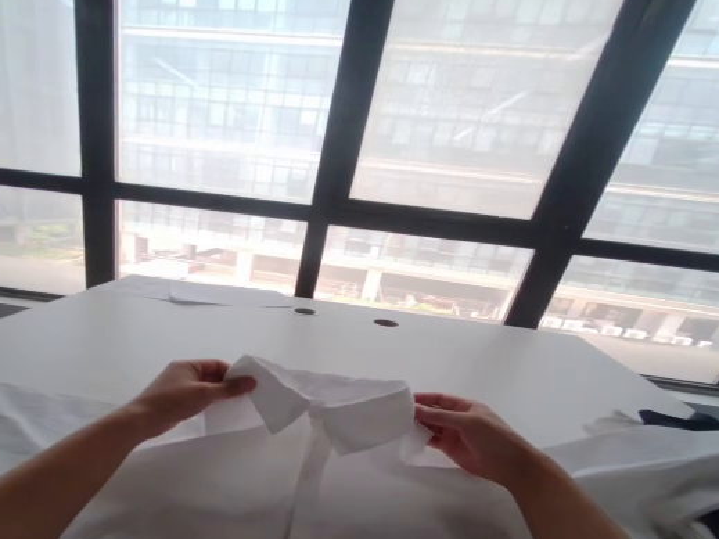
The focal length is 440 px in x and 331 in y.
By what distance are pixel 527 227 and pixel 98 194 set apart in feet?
5.053

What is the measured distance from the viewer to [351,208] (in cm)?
159.4

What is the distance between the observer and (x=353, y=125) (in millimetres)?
1499

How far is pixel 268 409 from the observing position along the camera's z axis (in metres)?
0.387

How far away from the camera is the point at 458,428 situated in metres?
0.393

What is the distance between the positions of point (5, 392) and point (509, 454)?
21.66 inches

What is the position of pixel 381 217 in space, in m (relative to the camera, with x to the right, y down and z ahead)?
(0.070, -0.232, 1.619)

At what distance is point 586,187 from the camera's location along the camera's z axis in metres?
1.615

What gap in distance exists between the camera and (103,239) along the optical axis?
166.5cm

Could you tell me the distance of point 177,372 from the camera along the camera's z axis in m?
0.381

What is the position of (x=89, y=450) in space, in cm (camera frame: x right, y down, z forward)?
(-19.1, 17.0, 27.3)

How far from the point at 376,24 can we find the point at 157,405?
160.5cm

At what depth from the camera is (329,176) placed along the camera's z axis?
1.541 metres

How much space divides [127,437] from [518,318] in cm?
153.5

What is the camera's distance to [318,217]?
1.588m

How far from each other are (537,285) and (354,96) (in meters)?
1.011

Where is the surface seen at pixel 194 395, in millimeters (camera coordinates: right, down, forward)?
(-143, 144, 354)
